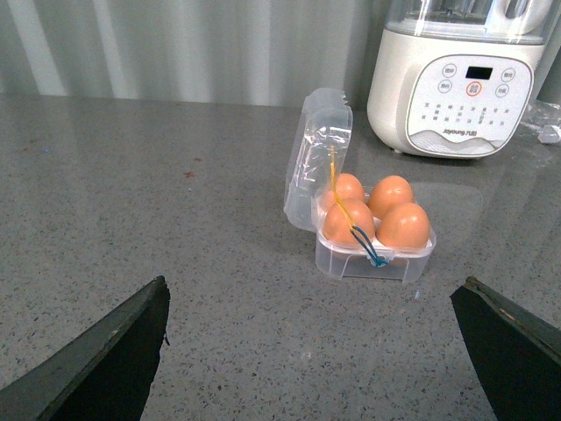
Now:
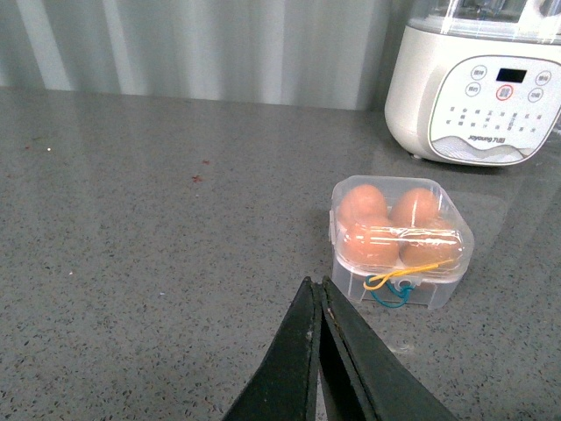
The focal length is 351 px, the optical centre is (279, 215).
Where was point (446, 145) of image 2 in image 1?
[423, 138]
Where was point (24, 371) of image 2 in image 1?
[35, 342]
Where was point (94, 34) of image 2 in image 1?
[86, 41]
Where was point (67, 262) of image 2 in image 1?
[69, 250]
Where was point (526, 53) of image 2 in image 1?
[491, 52]
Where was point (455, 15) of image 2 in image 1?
[427, 18]
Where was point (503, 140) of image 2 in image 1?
[475, 133]
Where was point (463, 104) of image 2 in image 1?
[436, 100]
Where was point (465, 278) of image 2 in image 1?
[436, 256]
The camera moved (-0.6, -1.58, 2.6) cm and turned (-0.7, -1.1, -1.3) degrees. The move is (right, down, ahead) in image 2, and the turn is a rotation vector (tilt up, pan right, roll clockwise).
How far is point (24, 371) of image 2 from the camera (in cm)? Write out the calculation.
Match in image 1: (35, 342)
Lens distortion: small
Without the rotation = (35, 342) rotated by (0.7, 1.1, 1.3) degrees = (43, 330)
Shift in y = 330 − 371 = -41 px
Pixels from centre = 330 − 215 = 115 px
Depth = (focal length × move down − pixels from centre × move ahead) ÷ shift = (351 × (-1.58) − 115 × 2.6) ÷ (-41) = (-554.58 − 299) ÷ (-41) = -853.58 ÷ (-41) = 20.8 cm
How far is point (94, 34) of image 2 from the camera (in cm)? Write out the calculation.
Match in image 1: (86, 41)
Lens distortion: small
Without the rotation = (86, 41) rotated by (0.7, 1.1, 1.3) degrees = (98, 33)
Shift in x = 98 − 94 = 4 px, too small to triangulate
Depth ≈ 67.0 cm
